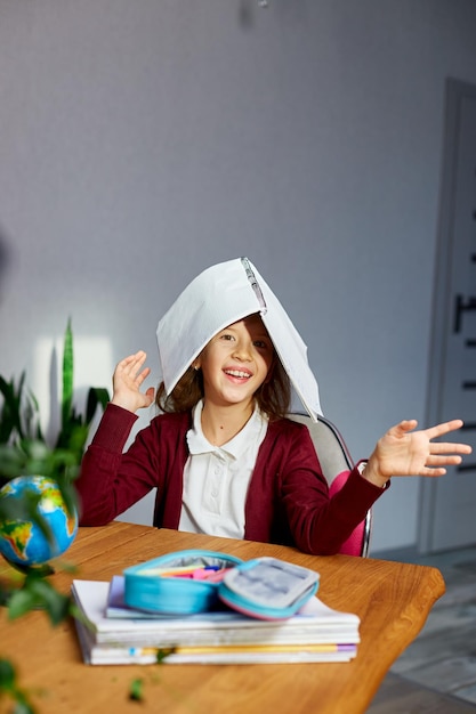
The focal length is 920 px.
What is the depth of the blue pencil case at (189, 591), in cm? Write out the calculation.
Opposite edges: (132, 566), (237, 565)
True size ≈ 12.0 cm
Apparent size = sqrt((237 - 132)^2 + (566 - 565)^2) = 105 px
Depth = focal length * true size / apparent size = 920 * 12.0 / 105 = 105.1 cm
